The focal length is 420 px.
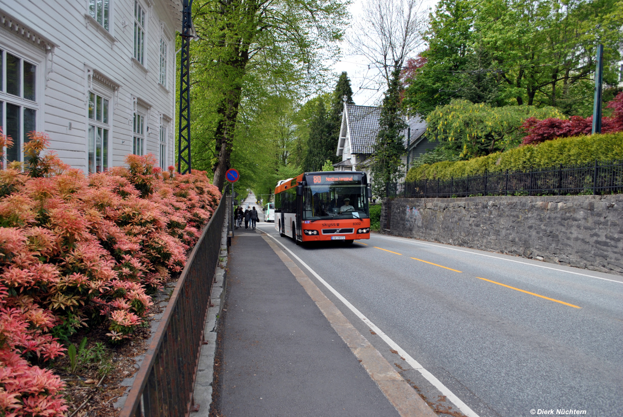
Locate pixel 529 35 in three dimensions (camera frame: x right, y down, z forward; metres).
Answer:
(15.64, -12.41, 30.38)

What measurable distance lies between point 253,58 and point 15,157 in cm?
2142

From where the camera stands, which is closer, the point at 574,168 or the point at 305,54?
the point at 574,168

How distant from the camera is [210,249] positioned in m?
6.23

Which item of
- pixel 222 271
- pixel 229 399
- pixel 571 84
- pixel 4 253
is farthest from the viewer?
pixel 571 84

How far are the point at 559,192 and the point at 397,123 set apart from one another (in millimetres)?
19109

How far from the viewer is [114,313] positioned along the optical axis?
3.21 metres

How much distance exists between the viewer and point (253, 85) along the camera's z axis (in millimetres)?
22766

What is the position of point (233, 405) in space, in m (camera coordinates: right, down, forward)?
(-0.68, 1.73, 3.71)

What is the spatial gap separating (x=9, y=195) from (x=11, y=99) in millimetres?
3741

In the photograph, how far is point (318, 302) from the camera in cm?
752

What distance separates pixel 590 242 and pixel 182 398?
42.3 feet

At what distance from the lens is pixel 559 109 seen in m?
29.8

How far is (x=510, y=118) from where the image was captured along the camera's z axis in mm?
22312

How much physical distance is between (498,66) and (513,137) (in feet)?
27.2

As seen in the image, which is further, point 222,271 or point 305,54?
point 305,54

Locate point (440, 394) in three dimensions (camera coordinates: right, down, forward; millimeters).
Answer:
(1225, 1774, 4035)

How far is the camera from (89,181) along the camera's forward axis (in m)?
4.99

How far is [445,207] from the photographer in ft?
67.7

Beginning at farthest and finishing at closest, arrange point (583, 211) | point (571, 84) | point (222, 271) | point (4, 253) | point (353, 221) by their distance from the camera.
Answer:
point (571, 84) → point (353, 221) → point (583, 211) → point (222, 271) → point (4, 253)

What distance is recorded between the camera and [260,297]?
7832 mm

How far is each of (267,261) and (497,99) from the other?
22482 mm

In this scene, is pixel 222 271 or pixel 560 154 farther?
pixel 560 154
